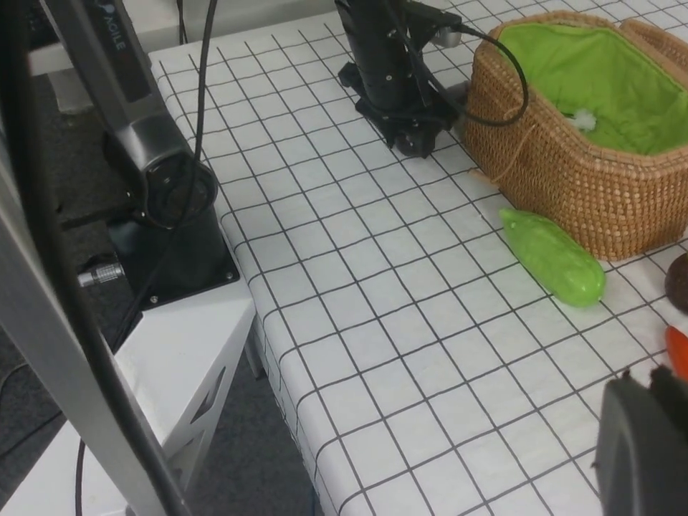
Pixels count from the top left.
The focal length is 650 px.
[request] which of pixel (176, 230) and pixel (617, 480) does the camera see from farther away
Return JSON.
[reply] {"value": "pixel (176, 230)"}
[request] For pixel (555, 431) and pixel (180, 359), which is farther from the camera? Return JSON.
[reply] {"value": "pixel (180, 359)"}
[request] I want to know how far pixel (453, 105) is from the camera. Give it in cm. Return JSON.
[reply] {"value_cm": 63.5}
